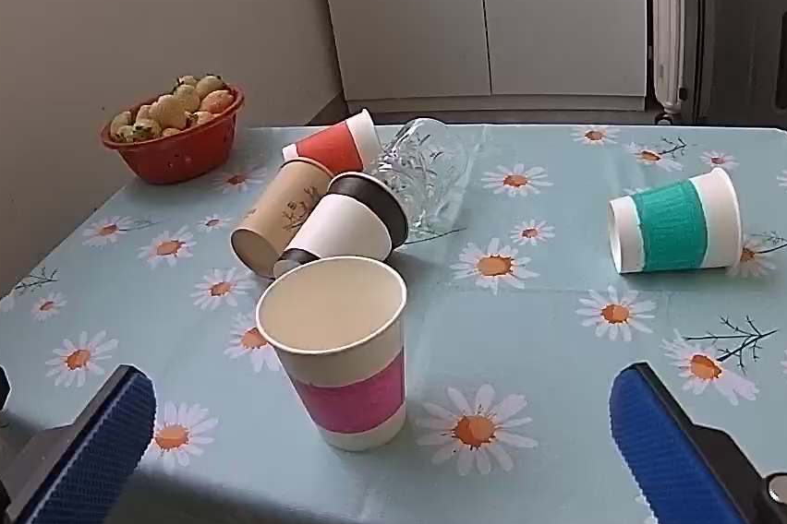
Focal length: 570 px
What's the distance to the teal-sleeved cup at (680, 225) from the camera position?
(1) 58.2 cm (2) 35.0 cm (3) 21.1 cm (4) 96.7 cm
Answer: 2
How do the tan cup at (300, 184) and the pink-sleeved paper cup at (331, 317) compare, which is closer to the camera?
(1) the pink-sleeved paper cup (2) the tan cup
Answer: 1
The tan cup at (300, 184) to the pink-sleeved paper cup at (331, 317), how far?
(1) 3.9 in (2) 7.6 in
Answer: 2
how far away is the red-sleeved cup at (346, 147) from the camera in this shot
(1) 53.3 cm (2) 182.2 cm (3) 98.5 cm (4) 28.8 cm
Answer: 1
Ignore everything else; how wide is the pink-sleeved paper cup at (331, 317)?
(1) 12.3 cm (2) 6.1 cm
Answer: 2
